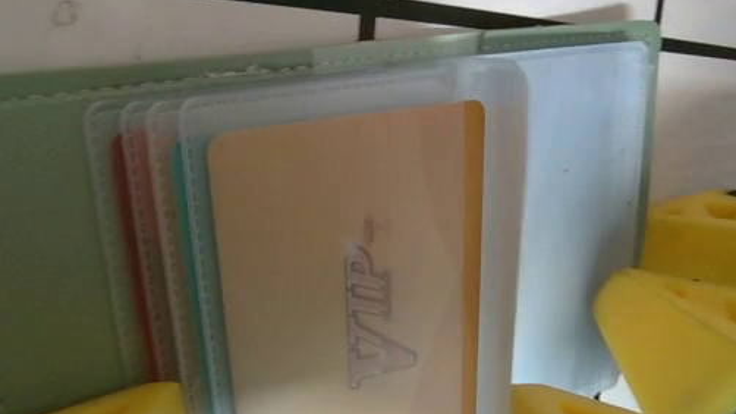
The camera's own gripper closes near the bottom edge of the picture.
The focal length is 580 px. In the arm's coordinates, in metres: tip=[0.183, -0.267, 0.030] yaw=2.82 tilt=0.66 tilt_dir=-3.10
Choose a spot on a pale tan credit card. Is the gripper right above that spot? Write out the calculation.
Pale tan credit card: at (348, 216)
Where the gripper would land: (311, 382)
Gap right in the picture ≈ 0.007 m
Gap up in the picture ≈ 0.030 m
Picture right, in the arm's axes = (cos(yaw), sin(yaw)) = (cos(2.82), sin(2.82)) = (-0.949, 0.316)
Picture up, in the arm's axes = (-sin(yaw), cos(yaw)) = (-0.316, -0.949)
Move = gap right × picture right + gap up × picture up = 0.007 × (-0.949, 0.316) + 0.030 × (-0.316, -0.949) = (-0.016, -0.026) m
Target = tip + move = (0.183, -0.267) + (-0.016, -0.026) = (0.167, -0.293) m
Distance to move = √((-0.016)² + (-0.026)²) = 0.031 m
Lined up (within 0.02 m)? 0.031 ≥ 0.02, so no
